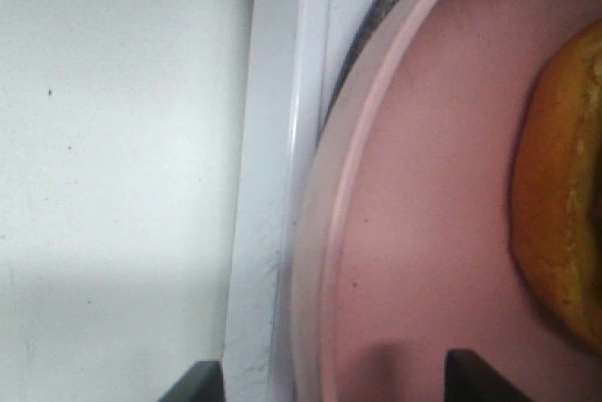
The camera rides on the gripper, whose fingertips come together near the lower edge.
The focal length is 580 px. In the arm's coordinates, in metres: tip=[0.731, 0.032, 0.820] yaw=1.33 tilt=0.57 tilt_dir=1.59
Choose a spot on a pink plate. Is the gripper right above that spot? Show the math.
Pink plate: pixel (406, 276)
Where the gripper would land: (267, 351)
Offset right in the image ≈ 0.041 m
Offset up in the image ≈ 0.014 m
Image right, in the arm's axes = (cos(yaw), sin(yaw)) = (cos(1.33), sin(1.33)) = (0.238, 0.971)
Image up, in the arm's axes = (-sin(yaw), cos(yaw)) = (-0.971, 0.238)
Move = offset right × image right + offset up × image up = 0.041 × (0.238, 0.971) + 0.014 × (-0.971, 0.238) = (-0.004, 0.043) m
New position = tip + move = (0.731, 0.032) + (-0.004, 0.043) = (0.727, 0.075) m
Length of the move = √((-0.004)² + 0.043²) = 0.043 m
Lined up (within 0.02 m)? 0.043 ≥ 0.02, so no
